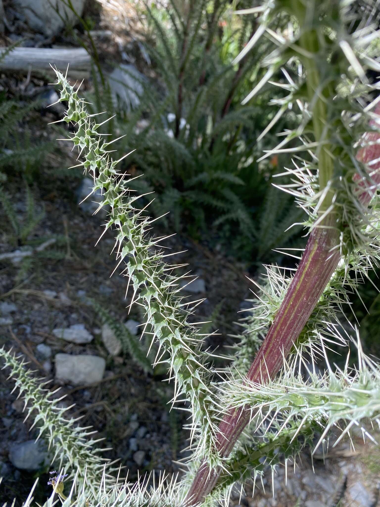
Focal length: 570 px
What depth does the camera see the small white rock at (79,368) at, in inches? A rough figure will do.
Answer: 34 in.
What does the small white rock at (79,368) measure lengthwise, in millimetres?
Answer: 75 mm.
